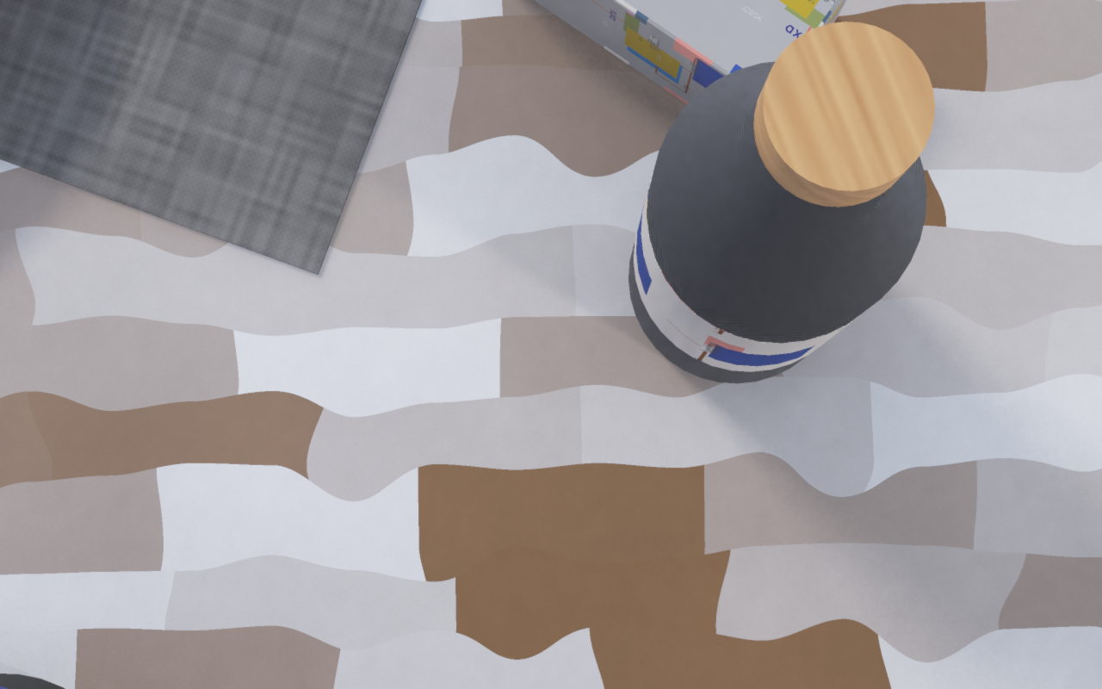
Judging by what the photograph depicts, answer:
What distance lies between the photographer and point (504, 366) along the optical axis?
0.60 m

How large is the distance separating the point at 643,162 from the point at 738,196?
0.18m

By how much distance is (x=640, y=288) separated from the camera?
553mm

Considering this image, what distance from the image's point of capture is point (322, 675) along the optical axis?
1.933 ft

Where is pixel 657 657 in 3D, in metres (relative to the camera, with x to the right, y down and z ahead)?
(0.030, 0.087, 0.590)

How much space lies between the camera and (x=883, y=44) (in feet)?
1.22

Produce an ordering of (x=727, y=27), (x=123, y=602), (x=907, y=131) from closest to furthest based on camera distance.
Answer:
(x=907, y=131), (x=727, y=27), (x=123, y=602)

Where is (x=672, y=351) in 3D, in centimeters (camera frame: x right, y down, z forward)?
(3.3, 0.2, 57.4)

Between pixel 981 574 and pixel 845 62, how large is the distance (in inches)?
10.14

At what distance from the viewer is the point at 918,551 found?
23.32 inches

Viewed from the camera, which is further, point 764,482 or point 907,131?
point 764,482

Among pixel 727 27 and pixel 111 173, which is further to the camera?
pixel 111 173

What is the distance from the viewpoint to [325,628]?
1.937 ft

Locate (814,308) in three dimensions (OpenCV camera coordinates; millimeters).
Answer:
(56, -8, 450)

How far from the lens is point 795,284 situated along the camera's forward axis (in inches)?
17.29

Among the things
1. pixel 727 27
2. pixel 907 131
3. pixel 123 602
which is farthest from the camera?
pixel 123 602

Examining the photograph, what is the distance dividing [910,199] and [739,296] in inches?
1.62

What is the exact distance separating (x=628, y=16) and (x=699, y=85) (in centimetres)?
3.2

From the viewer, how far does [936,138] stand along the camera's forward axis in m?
0.60

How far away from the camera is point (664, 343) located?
22.58 inches

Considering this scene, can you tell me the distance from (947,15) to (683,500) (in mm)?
158

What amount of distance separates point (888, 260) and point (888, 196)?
25 mm
